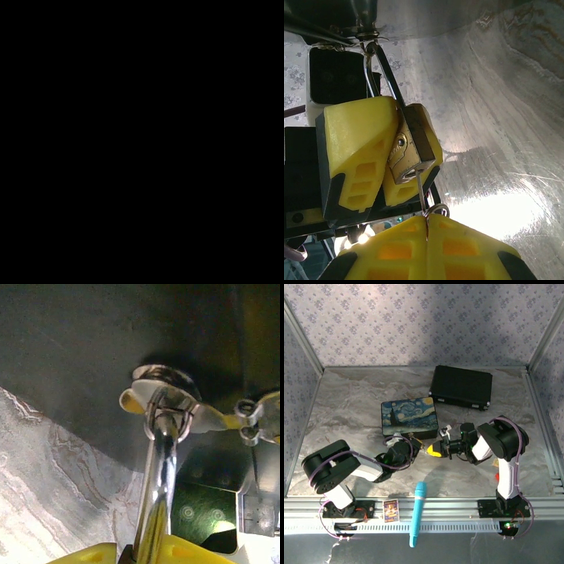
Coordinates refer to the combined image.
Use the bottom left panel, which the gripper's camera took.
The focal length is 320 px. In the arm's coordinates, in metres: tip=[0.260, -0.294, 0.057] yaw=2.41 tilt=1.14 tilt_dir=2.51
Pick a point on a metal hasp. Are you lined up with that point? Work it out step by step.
Metal hasp: at (167, 398)
Going straight down, the gripper lands at: (22, 520)
Offset right in the picture: about 0.001 m
Offset up in the picture: about 0.048 m
Picture right, in the arm's axes = (cos(yaw), sin(yaw)) = (cos(2.41), sin(2.41)) = (-0.744, 0.668)
Picture up, in the arm's axes = (-sin(yaw), cos(yaw)) = (-0.668, -0.744)
Move = offset right * picture right + offset up * picture up = 0.001 * (-0.744, 0.668) + 0.048 * (-0.668, -0.744) = (-0.033, -0.035) m
Target = tip + move = (0.260, -0.294) + (-0.033, -0.035) = (0.227, -0.329) m
Length of the move = sqrt((-0.033)^2 + (-0.035)^2) = 0.048 m
Lined up (within 0.02 m)? 0.048 >= 0.02, so no
